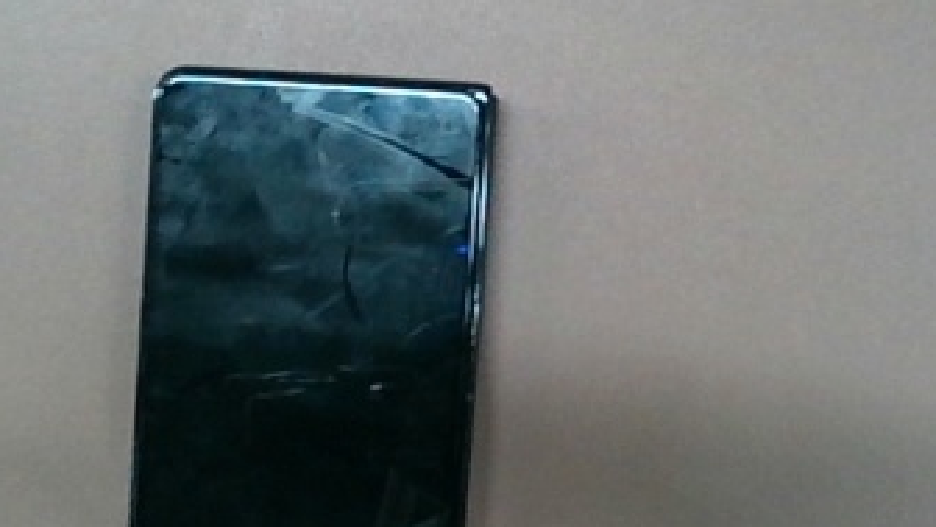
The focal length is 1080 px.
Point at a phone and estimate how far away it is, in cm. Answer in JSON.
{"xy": [318, 204], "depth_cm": 22.7}
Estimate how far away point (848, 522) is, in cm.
23.1
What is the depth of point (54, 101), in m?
0.238
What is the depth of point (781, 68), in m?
0.226
